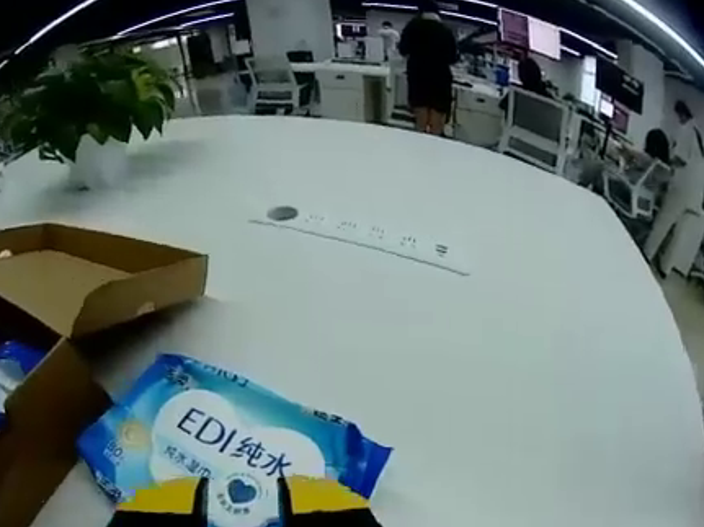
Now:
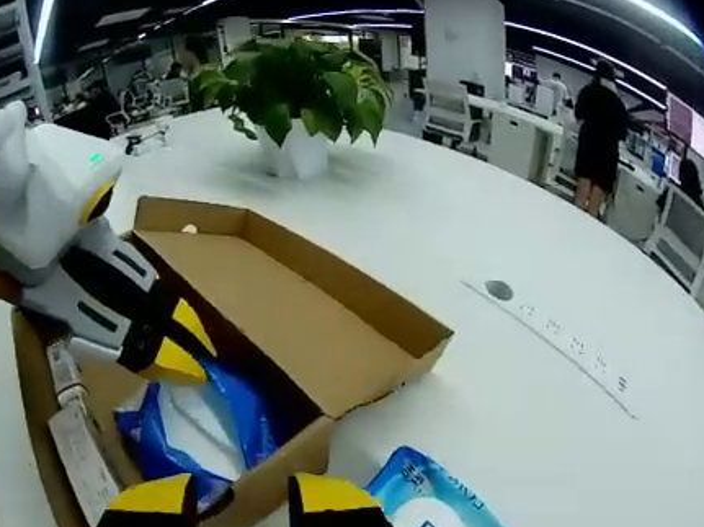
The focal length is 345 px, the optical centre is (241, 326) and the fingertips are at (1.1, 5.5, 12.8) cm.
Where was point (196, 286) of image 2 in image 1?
out of view
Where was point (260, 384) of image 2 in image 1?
[40, 340]
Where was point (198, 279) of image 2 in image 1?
out of view
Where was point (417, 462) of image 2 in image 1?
[175, 363]
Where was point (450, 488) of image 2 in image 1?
[209, 376]
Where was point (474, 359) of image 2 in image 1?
[255, 274]
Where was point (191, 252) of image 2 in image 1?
[1, 268]
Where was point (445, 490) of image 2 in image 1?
[205, 379]
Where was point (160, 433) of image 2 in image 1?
out of view
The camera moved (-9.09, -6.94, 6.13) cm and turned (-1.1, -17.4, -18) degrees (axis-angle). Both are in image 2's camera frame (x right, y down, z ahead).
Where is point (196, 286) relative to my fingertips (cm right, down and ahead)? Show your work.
Same point in image 1: out of view, so can't triangulate
Depth ≈ 26.5 cm
Right of the camera = (x - centre x) · depth / focal length = (196 - 241) · 26.5 / 345 = -3.5 cm
Down from the camera = (y - centre y) · depth / focal length = (286 - 326) · 26.5 / 345 = -3.1 cm
From the fingertips = (right, down, depth) - fingertips = (-3.5, -3.1, 26.5) - (1.1, 5.5, 12.8) = (-4.6, -8.6, 13.7) cm
Between the fingers? no
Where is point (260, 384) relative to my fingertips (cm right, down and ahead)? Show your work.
Same point in image 1: (40, 340)
Lens distortion: too large to triangulate
Depth ≈ 22.5 cm
Right of the camera = (x - centre x) · depth / focal length = (260 - 241) · 22.5 / 345 = 1.2 cm
Down from the camera = (y - centre y) · depth / focal length = (384 - 326) · 22.5 / 345 = 3.8 cm
From the fingertips = (right, down, depth) - fingertips = (1.2, 3.8, 22.5) - (1.1, 5.5, 12.8) = (0.1, -1.7, 9.7) cm
Between the fingers? no
